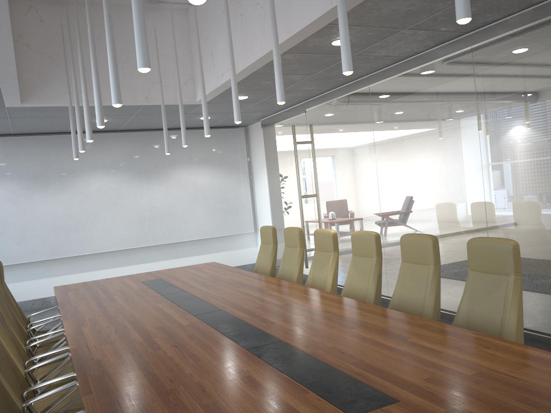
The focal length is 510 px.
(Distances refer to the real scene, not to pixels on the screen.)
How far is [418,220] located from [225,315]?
12.1ft

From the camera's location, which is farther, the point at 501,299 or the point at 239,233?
the point at 239,233

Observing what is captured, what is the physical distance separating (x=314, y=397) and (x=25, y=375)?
274 cm

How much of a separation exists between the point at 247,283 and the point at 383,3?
320 centimetres

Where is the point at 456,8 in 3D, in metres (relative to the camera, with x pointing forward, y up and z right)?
(2.42, 0.95, 0.87)

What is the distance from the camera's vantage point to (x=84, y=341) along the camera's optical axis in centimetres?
390

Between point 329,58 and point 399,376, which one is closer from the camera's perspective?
point 399,376

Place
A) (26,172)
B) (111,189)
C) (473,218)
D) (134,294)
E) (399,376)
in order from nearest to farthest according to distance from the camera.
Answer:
(399,376), (134,294), (473,218), (26,172), (111,189)

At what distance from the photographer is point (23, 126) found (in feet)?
30.1

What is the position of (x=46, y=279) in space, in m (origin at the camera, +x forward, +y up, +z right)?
(10.27, -1.48, -4.65)

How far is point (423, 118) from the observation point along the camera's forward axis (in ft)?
21.9

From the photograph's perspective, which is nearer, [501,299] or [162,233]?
[501,299]

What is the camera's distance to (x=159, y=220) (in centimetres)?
1106

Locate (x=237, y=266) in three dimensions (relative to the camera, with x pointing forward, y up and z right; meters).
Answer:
(12.05, -1.42, -0.90)

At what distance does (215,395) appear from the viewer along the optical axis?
2.60m

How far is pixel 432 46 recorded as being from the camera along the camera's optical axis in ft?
20.6

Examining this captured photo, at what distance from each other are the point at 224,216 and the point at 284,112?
2.93 m

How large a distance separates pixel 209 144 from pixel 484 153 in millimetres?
6992

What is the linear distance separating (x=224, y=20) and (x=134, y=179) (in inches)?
197

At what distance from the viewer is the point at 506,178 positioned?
5614 mm

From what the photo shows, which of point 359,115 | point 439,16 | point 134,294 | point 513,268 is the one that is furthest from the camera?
point 359,115

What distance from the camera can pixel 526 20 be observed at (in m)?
5.17

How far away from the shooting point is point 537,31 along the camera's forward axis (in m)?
5.11
